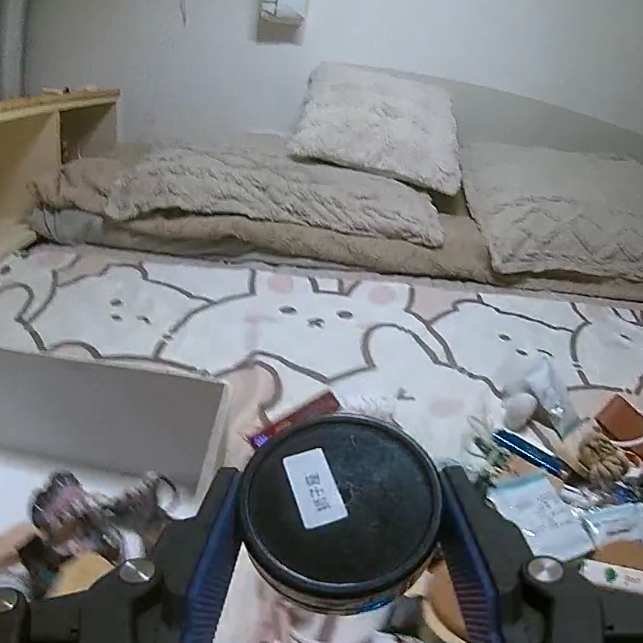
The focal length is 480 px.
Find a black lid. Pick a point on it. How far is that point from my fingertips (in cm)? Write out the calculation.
Where the fingertips would meet: at (335, 482), depth ≈ 13.1 cm
Black lid: at (369, 552), depth ≈ 9.9 cm
Forward = object depth − fingertip depth = 9.9 − 13.1 = -3.2 cm
Right of the fingertips ≈ 0.8 cm
Down from the fingertips ≈ 0.8 cm
Straight-line distance = √(forward² + right² + down²) = √((-3.2)² + 0.8² + 0.8²) = 3.4 cm
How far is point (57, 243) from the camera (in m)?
0.83
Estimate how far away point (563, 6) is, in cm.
96.7
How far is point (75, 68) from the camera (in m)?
1.03
